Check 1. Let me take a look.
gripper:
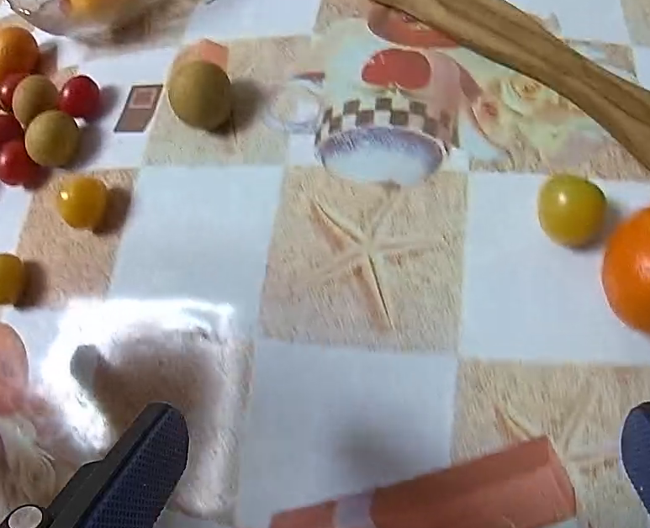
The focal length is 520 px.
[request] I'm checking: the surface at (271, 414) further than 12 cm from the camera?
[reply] yes
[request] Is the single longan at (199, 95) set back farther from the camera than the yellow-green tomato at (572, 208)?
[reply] yes
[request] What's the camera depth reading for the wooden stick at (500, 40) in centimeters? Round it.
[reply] 17 cm
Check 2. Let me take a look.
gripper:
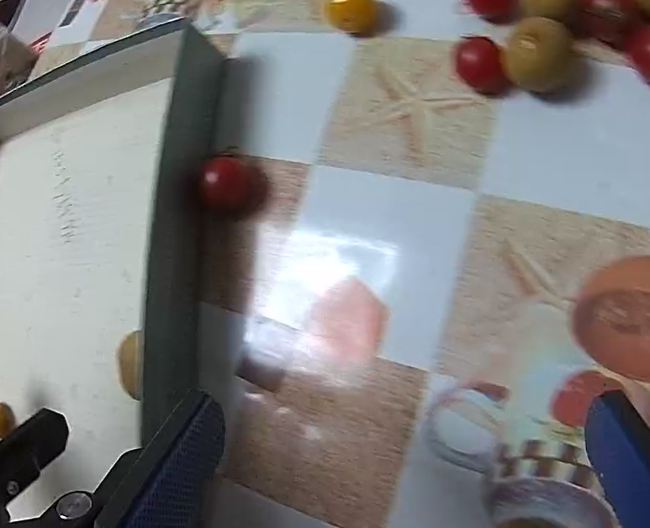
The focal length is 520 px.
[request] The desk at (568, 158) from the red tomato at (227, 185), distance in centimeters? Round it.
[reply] 13 cm
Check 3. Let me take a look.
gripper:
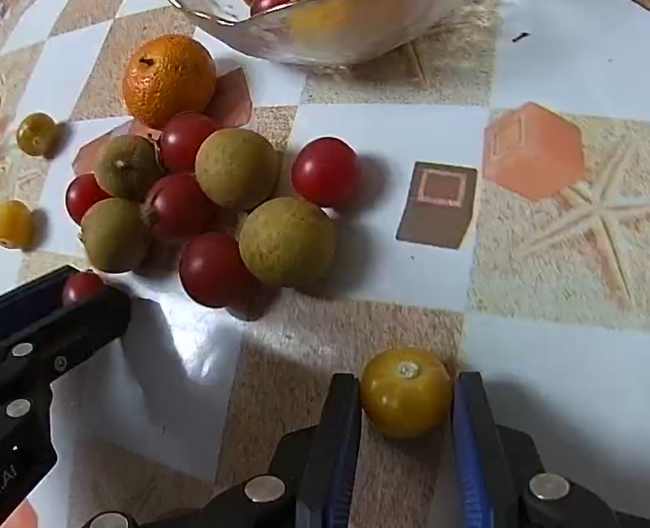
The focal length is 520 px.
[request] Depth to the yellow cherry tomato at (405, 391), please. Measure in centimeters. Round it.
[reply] 12 cm
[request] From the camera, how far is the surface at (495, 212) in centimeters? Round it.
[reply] 14 cm
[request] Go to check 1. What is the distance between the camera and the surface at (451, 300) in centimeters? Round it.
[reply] 16 cm
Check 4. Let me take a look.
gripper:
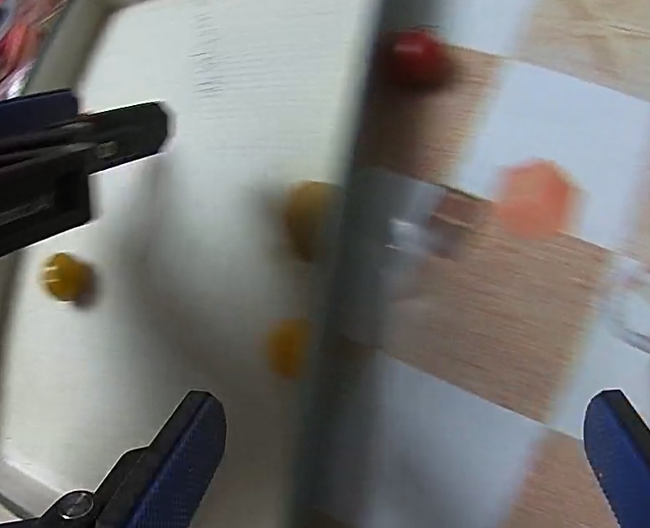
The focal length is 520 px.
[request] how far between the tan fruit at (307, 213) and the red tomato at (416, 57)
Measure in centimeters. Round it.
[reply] 8 cm
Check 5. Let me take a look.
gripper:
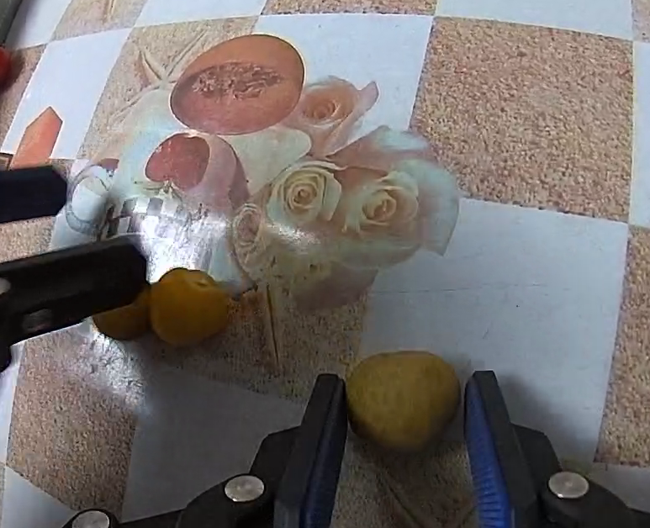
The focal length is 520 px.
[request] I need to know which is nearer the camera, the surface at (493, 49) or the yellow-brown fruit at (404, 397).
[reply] the yellow-brown fruit at (404, 397)
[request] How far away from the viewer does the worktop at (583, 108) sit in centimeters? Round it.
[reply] 13 cm
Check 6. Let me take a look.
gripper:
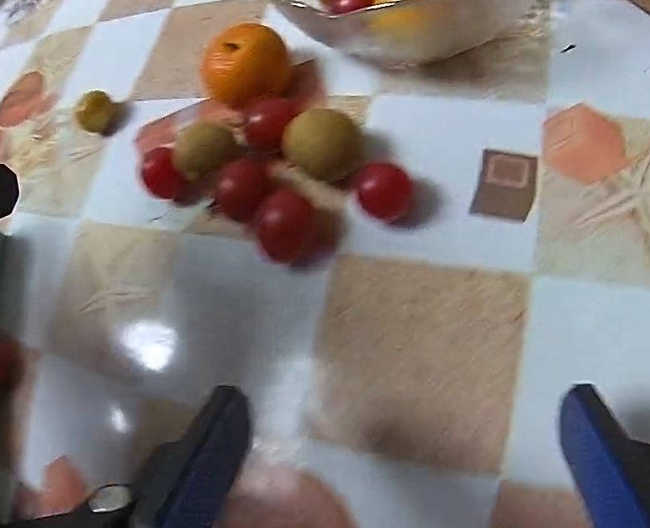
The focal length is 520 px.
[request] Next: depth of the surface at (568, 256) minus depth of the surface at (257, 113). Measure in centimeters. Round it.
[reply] -3 cm
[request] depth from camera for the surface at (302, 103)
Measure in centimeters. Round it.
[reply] 20 cm
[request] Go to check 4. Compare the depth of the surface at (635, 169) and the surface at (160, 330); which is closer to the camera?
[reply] the surface at (635, 169)
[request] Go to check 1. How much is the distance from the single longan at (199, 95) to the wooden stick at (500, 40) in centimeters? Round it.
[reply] 11 cm
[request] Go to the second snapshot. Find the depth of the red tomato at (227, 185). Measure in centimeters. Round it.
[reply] 20 cm
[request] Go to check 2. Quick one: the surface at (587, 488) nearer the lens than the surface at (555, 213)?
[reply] yes
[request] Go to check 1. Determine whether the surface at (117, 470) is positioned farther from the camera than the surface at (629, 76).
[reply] no
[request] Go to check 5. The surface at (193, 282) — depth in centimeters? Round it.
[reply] 14 cm
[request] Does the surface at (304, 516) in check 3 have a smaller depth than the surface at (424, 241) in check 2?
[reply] yes
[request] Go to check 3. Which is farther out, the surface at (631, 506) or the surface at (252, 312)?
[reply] the surface at (252, 312)
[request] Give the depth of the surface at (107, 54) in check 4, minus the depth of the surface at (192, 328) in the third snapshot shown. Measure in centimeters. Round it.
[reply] 12 cm
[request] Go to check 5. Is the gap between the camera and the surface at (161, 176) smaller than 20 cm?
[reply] yes
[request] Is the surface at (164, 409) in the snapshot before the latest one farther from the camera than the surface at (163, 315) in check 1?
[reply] no
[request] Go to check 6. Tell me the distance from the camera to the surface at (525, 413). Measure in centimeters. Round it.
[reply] 14 cm
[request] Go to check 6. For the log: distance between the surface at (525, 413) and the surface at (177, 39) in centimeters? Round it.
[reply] 24 cm
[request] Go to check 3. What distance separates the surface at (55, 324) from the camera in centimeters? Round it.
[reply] 15 cm
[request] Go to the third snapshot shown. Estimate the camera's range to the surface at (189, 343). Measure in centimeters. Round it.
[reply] 16 cm
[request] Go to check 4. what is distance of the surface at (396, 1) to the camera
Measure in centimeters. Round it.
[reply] 22 cm
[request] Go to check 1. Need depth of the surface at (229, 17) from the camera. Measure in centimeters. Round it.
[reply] 22 cm
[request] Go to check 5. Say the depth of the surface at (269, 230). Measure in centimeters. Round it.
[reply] 15 cm
